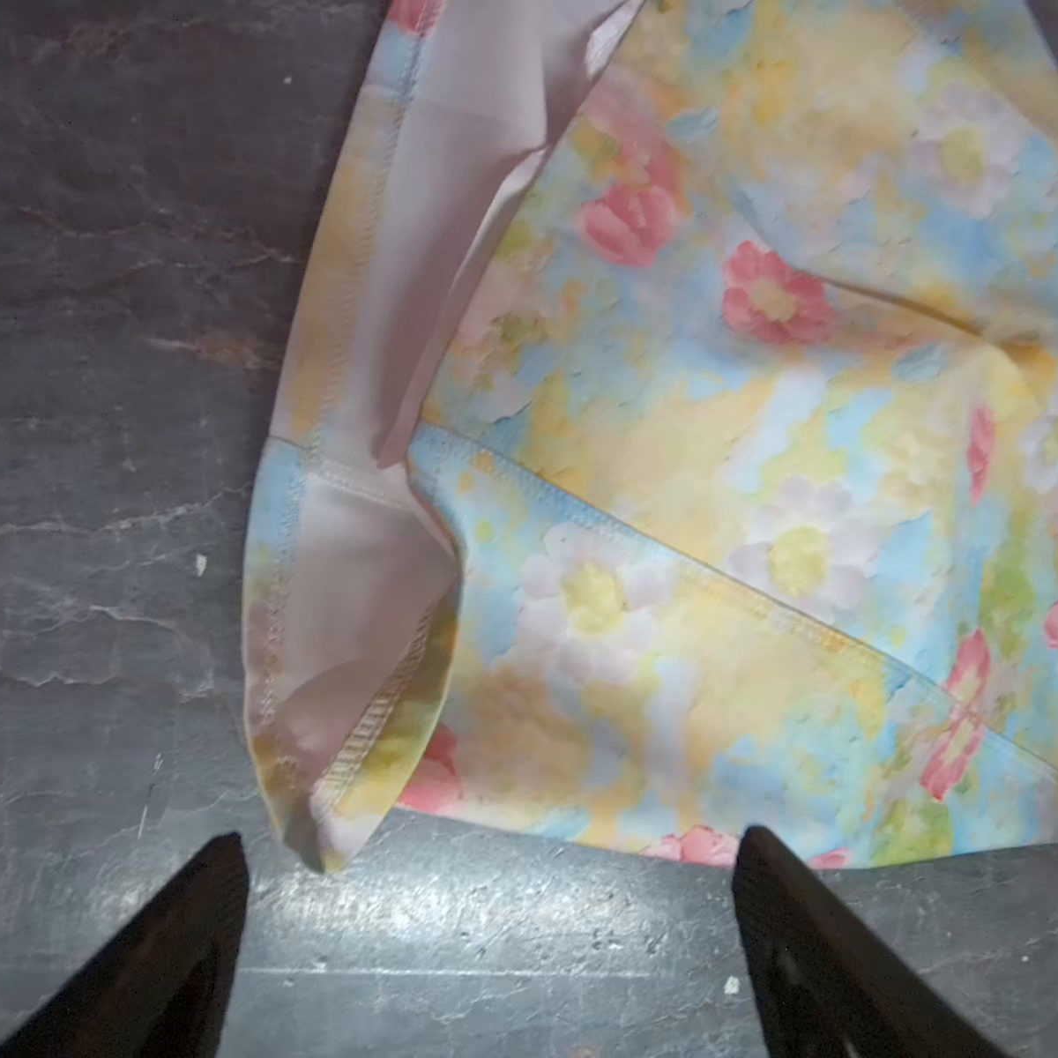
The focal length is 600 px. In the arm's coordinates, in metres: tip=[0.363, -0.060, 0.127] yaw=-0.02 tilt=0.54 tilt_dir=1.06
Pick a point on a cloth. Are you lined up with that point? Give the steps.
Cloth: pixel (752, 509)
Spot straight below the gripper: (424, 731)
Offset right in the image ≈ 0.108 m
Offset up in the image ≈ 0.055 m
Image right, in the arm's axes = (cos(yaw), sin(yaw)) = (cos(-0.02), sin(-0.02)) = (1.000, -0.020)
Image up, in the arm's axes = (-sin(yaw), cos(yaw)) = (0.020, 1.000)
Move = offset right × image right + offset up × image up = 0.108 × (1.000, -0.020) + 0.055 × (0.020, 1.000) = (0.109, 0.053) m
New position = tip + move = (0.363, -0.060) + (0.109, 0.053) = (0.472, -0.007) m
Distance to move = √(0.109² + 0.053²) = 0.121 m
Lined up (within 0.02 m)? 0.121 ≥ 0.02, so no
